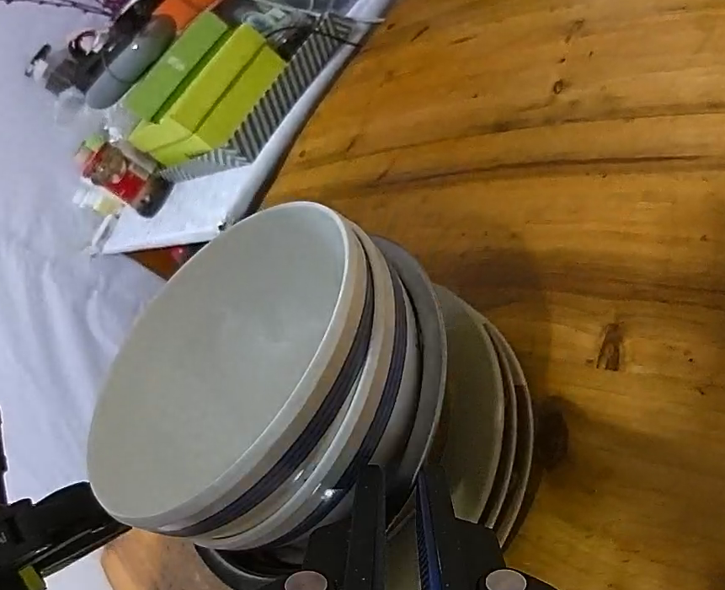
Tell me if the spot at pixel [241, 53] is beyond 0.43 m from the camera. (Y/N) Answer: Y.
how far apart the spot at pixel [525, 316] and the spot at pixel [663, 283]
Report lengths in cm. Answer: 5.9 cm.
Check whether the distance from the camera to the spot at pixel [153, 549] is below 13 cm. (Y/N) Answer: N.
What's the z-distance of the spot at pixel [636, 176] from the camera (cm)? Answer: 19.9 cm.
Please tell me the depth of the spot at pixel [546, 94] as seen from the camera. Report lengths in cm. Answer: 26.9 cm.
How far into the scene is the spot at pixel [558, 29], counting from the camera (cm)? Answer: 29.6 cm.
